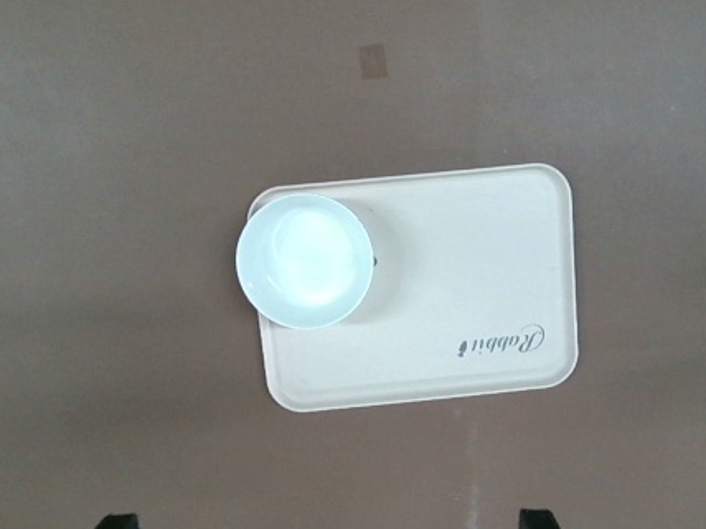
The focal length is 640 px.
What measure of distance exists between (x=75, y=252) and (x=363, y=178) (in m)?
0.281

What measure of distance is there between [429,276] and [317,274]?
10.8 centimetres

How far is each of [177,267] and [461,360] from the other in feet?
0.943

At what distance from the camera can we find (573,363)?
624 millimetres

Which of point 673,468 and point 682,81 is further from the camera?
point 673,468

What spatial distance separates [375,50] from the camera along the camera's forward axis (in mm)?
587

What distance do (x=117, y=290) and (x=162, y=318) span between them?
0.049 m

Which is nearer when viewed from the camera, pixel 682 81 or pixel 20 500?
pixel 682 81

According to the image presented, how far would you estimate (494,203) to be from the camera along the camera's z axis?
60.5 centimetres

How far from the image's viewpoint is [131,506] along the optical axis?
2.101 feet

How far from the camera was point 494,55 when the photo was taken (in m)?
0.588

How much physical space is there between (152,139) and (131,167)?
33 millimetres

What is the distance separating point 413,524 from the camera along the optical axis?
0.646 m

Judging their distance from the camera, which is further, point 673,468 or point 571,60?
point 673,468

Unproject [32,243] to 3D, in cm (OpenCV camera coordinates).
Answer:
(-30.1, -2.0, 60.8)

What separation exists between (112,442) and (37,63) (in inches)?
14.31

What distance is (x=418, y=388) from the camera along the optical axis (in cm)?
62.7

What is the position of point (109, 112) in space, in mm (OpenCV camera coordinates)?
(-222, -138, 593)

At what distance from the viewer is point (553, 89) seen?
59.3 centimetres

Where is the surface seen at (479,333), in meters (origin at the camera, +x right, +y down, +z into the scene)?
(0.124, 0.068, 0.621)

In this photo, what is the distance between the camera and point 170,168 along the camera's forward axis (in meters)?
0.600
